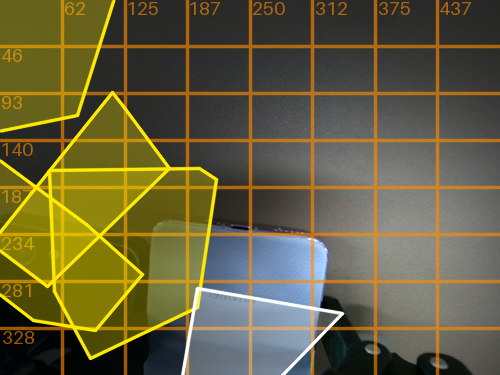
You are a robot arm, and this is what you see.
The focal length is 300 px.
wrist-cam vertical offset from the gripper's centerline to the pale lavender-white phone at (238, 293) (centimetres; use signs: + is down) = -2.3
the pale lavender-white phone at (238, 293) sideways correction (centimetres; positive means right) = 0.5
